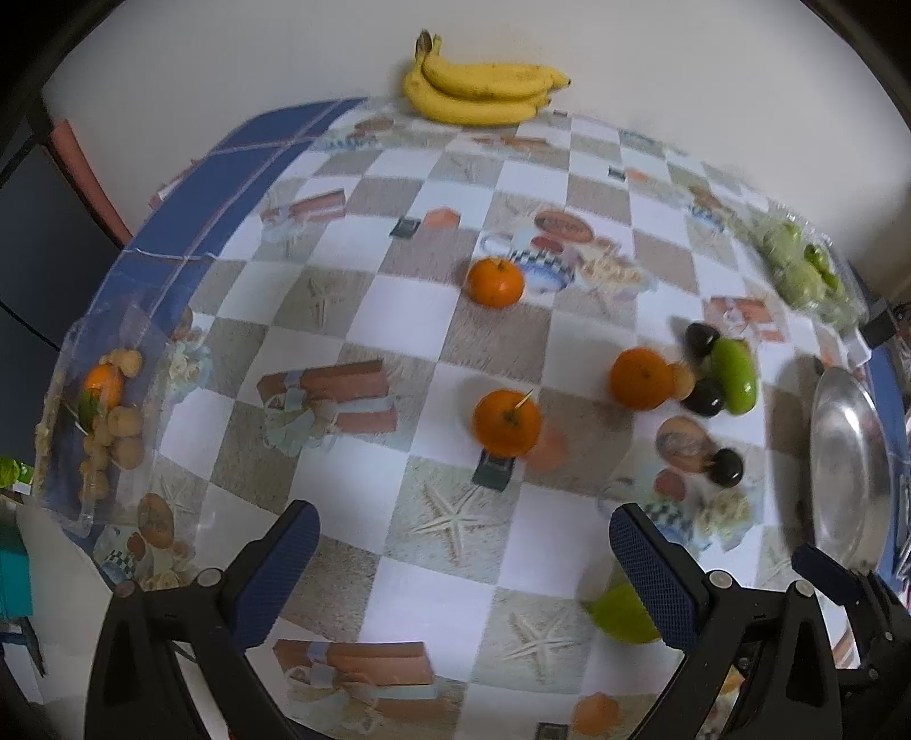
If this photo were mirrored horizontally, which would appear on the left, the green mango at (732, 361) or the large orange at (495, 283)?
the green mango

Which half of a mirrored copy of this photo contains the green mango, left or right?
left

